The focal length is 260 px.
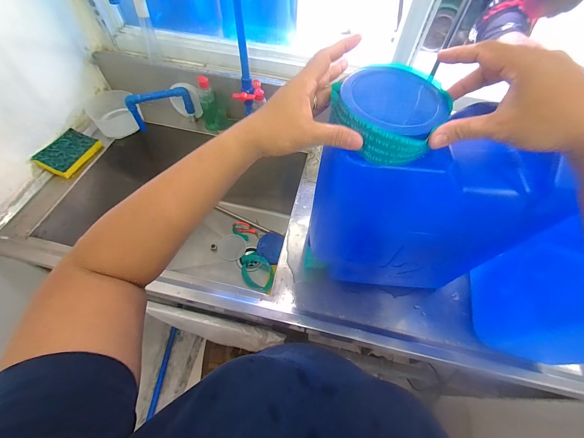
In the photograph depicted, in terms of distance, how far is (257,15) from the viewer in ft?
2.748

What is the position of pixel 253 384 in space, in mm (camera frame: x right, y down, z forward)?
(-36, 155, 245)

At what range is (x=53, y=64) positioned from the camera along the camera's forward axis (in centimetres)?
73.1

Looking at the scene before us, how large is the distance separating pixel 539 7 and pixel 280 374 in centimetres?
161.2

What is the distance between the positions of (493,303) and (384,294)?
0.656 ft

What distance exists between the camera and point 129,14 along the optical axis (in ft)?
2.652

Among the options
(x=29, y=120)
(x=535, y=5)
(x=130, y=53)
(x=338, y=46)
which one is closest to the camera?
(x=338, y=46)

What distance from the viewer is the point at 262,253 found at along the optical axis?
1.026 meters

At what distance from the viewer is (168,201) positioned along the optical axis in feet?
0.875

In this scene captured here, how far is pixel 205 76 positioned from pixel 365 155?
0.659 m

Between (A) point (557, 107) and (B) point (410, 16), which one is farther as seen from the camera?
(B) point (410, 16)

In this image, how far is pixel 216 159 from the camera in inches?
10.93

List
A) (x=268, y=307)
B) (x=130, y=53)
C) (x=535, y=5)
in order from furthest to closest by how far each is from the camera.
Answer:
(x=535, y=5) > (x=130, y=53) > (x=268, y=307)

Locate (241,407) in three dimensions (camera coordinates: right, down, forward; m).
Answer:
(-0.043, 0.160, 0.222)

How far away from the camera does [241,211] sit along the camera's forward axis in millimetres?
1129

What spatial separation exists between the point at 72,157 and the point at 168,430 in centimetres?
80.4

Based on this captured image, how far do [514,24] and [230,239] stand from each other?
1.321 m

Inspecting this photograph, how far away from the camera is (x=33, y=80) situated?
69.4 cm

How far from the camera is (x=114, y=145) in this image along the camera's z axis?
31.75 inches

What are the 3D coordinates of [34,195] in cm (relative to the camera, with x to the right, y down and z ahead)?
(-66.5, -6.2, 67.9)

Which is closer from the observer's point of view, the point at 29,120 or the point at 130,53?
the point at 29,120

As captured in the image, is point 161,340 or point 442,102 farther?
point 161,340

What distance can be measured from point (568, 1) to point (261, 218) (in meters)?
1.404
